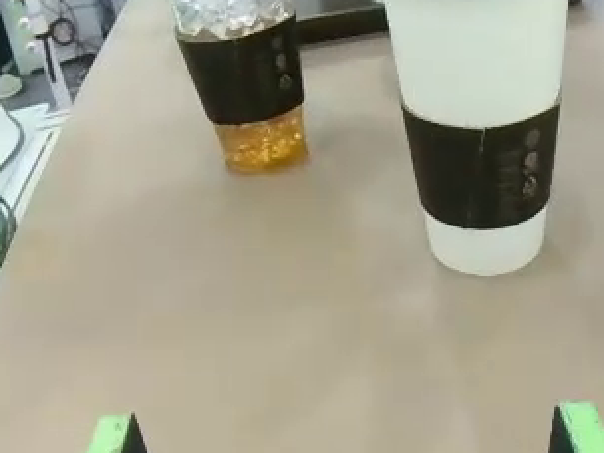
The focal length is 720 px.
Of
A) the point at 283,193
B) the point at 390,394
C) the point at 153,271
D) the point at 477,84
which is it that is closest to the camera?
the point at 477,84

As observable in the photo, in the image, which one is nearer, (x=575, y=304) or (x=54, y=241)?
(x=575, y=304)

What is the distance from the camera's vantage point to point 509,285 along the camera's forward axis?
0.342m

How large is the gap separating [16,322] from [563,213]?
31.3cm

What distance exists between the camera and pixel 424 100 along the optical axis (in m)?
0.302

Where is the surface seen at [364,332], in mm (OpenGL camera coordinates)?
(29, -50, -337)

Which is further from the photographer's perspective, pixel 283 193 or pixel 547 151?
pixel 283 193

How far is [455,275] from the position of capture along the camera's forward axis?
0.356 metres

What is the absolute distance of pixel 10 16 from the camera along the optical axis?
9.710 feet

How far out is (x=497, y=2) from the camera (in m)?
0.254

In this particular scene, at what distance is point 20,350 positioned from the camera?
370 millimetres

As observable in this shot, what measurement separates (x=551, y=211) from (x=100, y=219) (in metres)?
0.280

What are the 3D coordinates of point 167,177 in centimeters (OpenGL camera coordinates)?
(-9.1, 3.2, -48.2)

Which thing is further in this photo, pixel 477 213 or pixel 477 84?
pixel 477 213

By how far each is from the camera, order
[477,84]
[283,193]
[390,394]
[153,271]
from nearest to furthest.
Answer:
1. [477,84]
2. [390,394]
3. [153,271]
4. [283,193]

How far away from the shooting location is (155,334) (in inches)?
14.24

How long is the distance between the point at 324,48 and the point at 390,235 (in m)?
0.272

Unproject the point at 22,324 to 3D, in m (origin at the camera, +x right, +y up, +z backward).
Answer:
(-0.159, -0.055, -0.385)

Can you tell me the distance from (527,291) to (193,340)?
166 mm

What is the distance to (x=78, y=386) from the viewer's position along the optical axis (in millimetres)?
341

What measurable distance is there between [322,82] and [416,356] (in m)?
0.294

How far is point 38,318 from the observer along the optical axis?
38.7 cm

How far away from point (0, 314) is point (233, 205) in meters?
0.157
